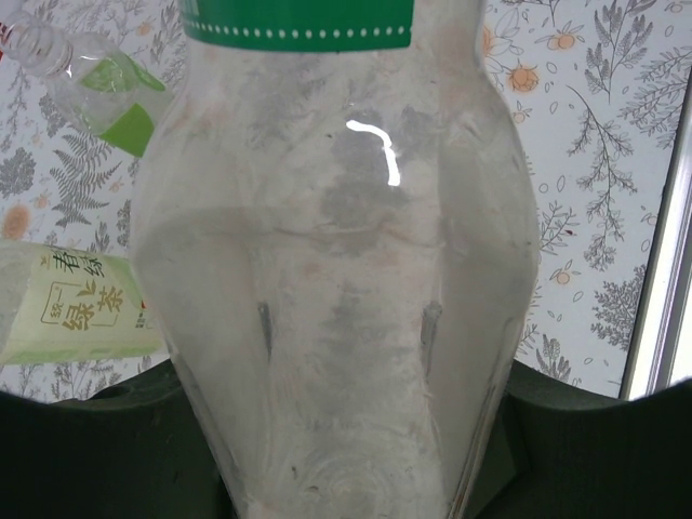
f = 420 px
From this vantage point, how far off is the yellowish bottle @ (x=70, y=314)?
It's about 21 cm away.

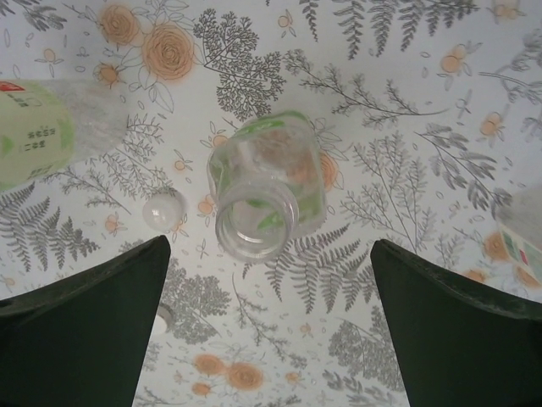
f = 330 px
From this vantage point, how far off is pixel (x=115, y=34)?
It's about 25 cm away.

